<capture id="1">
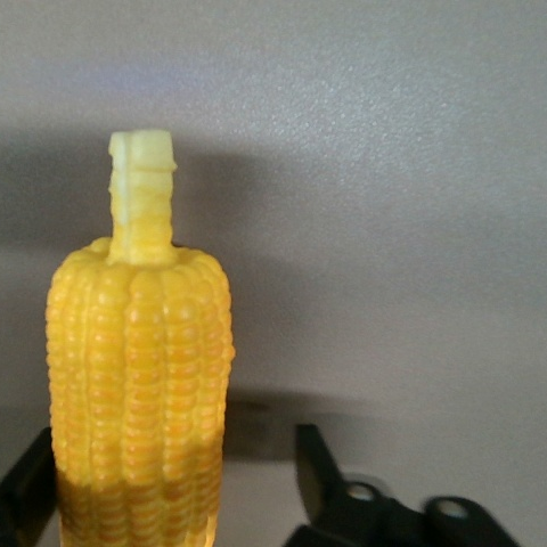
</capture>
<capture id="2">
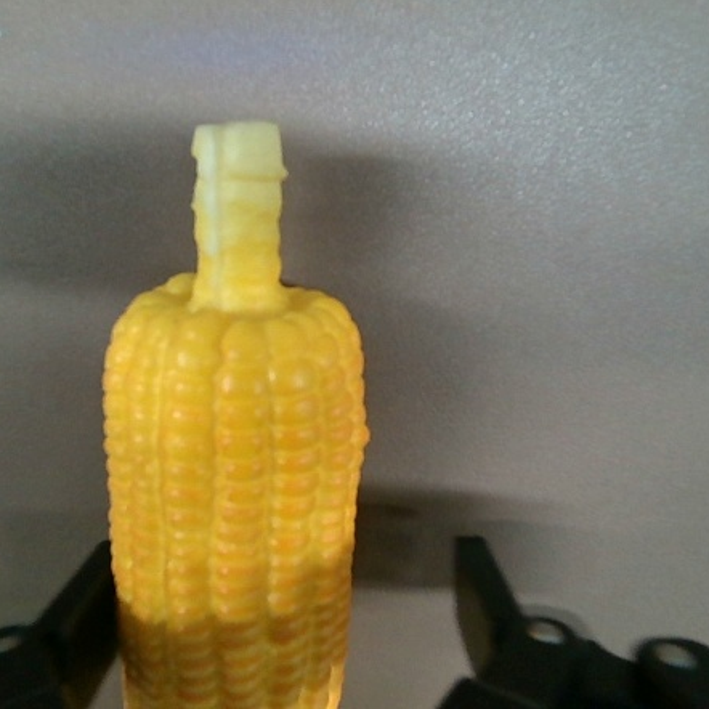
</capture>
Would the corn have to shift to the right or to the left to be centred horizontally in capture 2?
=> right
